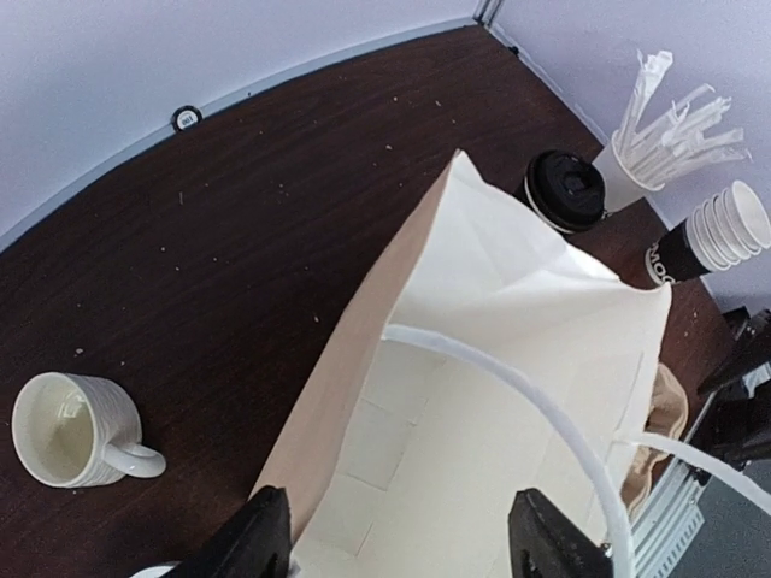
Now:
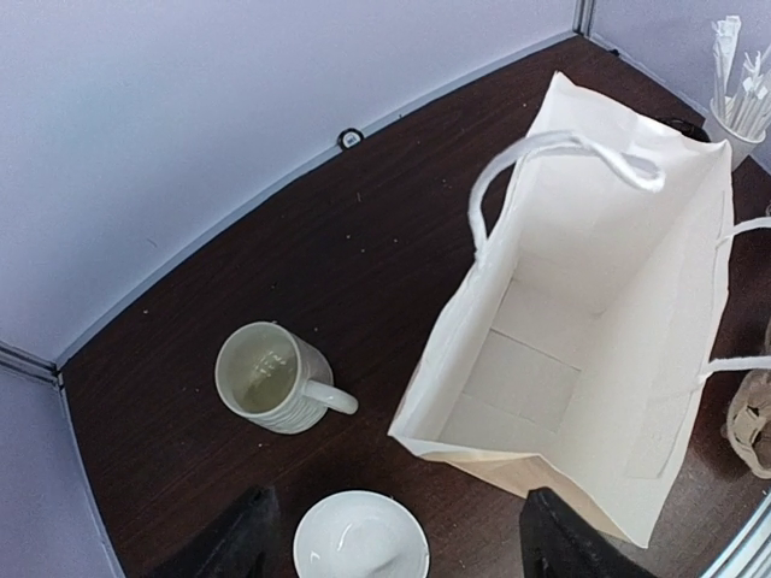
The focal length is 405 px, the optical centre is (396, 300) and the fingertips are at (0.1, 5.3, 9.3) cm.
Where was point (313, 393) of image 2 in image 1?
[113, 460]
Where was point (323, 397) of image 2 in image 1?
[123, 467]
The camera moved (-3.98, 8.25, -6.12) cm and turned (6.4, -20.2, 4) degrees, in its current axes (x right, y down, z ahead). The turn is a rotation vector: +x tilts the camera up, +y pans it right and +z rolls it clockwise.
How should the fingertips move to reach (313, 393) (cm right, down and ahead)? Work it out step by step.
Same point in image 1: (113, 460)
Lens distortion: too large to triangulate
Estimated depth ≈ 34.4 cm
Right of the camera ≈ -7.2 cm
Down from the camera ≈ 8.1 cm
Offset = (right, down, depth) - fingertips = (-7.2, 8.1, 34.4) - (0.1, 5.3, 9.3) = (-7.3, 2.8, 25.1) cm
Between the fingers? no
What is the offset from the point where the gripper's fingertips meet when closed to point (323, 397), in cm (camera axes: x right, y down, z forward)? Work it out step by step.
Same point in image 1: (123, 467)
Lens distortion: too large to triangulate
Estimated depth ≈ 34.1 cm
Right of the camera ≈ -6.3 cm
Down from the camera ≈ 8.4 cm
Offset = (right, down, depth) - fingertips = (-6.3, 8.4, 34.1) - (0.1, 5.3, 9.3) = (-6.4, 3.1, 24.8) cm
Between the fingers? no
